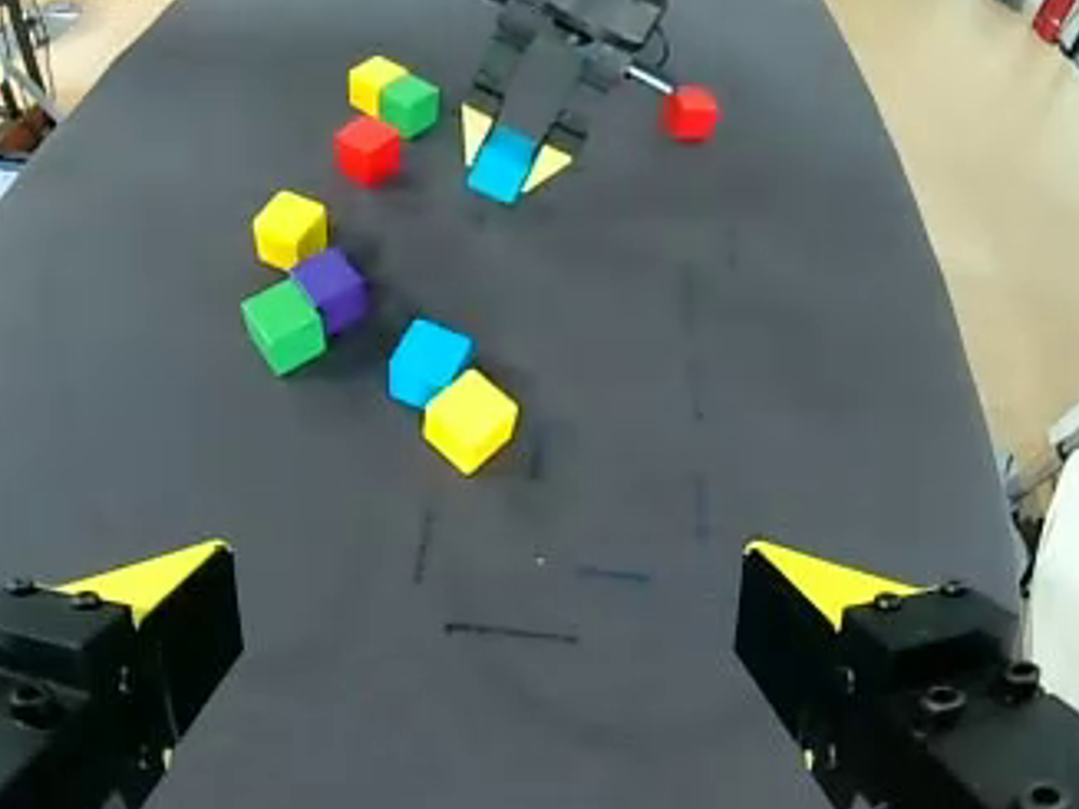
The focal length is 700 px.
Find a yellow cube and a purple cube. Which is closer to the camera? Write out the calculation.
Yellow cube: pixel (473, 417), depth: about 30.7 cm
Purple cube: pixel (328, 275), depth: about 34.4 cm
Comparison: 30.7 < 34.4
Answer: yellow cube
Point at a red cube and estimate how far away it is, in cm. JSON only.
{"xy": [371, 150], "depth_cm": 41.0}
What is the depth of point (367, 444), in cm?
32.5
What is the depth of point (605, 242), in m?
0.429
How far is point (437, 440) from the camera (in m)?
0.321
